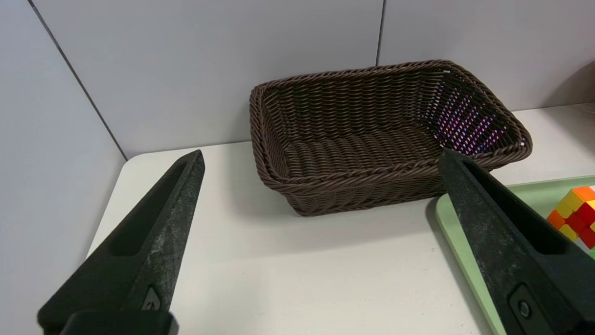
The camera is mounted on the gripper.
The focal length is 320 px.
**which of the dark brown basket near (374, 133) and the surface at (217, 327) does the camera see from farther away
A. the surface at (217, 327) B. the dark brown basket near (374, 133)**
B.

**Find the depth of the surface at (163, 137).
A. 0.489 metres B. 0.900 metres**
A.

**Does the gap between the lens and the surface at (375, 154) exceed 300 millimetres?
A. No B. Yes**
B.

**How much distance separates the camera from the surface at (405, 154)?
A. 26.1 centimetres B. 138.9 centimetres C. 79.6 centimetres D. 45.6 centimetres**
D.

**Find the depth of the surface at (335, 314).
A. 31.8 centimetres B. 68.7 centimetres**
A.

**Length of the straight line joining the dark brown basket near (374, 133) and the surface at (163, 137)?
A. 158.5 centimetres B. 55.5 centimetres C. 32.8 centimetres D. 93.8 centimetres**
C.

